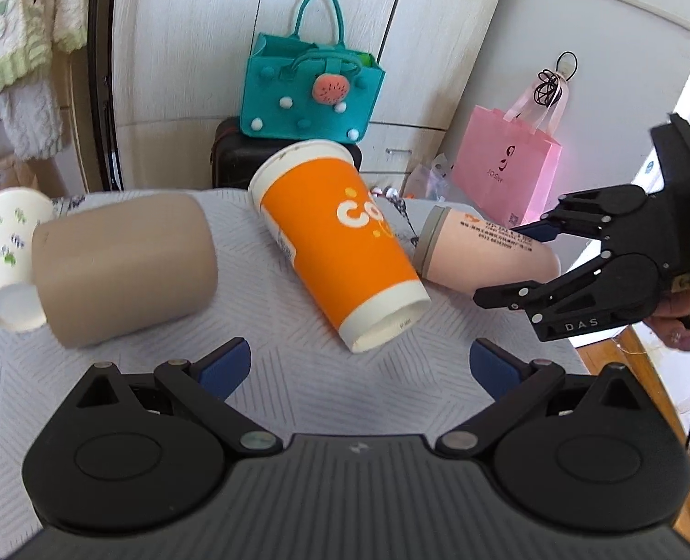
camera proximity point (612, 230) vs point (391, 141):
Point (612, 230).
range to point (392, 271):
19 centimeters.
deeper of point (433, 317) and point (503, 304):
Point (433, 317).
point (549, 220) depth from viewpoint:
24 centimeters.
point (221, 141) distance from lens:
68 centimeters.
line length point (391, 141) to point (392, 271):
96 centimeters.
